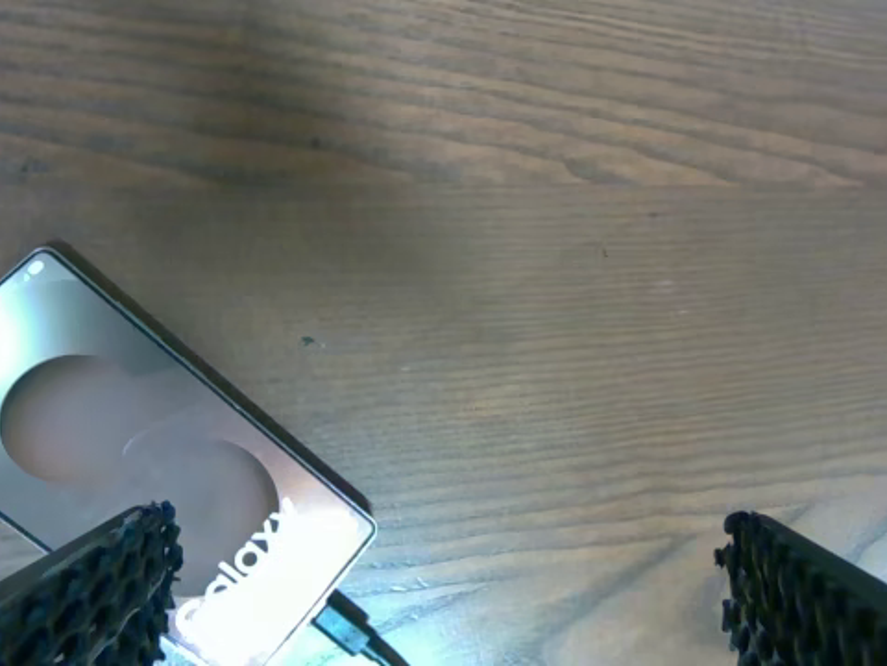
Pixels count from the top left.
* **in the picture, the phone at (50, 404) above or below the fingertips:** above
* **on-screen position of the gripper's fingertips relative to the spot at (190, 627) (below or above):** above
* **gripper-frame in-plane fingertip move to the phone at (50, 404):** left 14.4 cm / down 4.1 cm
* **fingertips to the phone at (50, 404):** 18.3 cm
